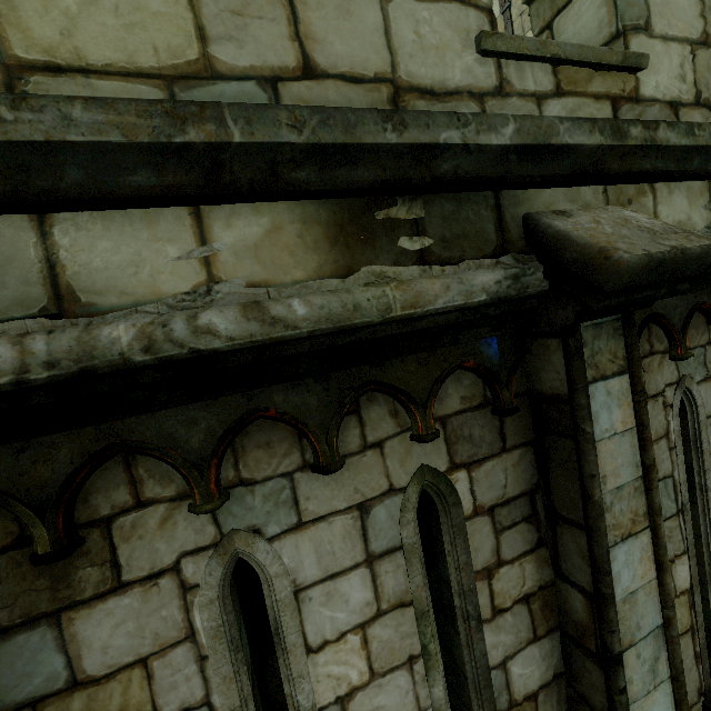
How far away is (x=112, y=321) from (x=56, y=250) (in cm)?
28

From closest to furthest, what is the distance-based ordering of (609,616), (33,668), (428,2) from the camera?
(33,668), (428,2), (609,616)

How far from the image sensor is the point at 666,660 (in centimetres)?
212

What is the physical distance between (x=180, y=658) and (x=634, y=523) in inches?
94.7

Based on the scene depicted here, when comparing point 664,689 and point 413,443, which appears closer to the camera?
point 413,443

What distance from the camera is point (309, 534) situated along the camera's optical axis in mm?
1673

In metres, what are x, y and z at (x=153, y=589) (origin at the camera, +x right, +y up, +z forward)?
(-0.82, -0.96, 1.45)

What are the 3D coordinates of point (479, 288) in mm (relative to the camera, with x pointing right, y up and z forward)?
(587, 319, 1686)

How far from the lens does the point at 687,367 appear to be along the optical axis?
2.64 meters

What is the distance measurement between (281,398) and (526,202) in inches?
61.6

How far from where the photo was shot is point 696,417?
270cm

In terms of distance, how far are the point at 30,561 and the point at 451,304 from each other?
192 centimetres

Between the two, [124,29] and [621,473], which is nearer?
[124,29]

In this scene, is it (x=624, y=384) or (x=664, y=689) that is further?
(x=664, y=689)

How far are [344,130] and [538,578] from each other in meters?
2.60

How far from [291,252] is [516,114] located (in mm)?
1221

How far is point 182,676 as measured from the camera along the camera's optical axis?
149 centimetres

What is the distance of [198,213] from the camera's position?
1.30 m

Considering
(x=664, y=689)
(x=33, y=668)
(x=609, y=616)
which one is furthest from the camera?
(x=664, y=689)

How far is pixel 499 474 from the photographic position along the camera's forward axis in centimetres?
205

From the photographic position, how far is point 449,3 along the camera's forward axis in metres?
1.66

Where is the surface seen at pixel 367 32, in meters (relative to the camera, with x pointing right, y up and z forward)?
(0.05, 1.39, 1.53)

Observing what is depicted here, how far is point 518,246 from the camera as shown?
181 centimetres
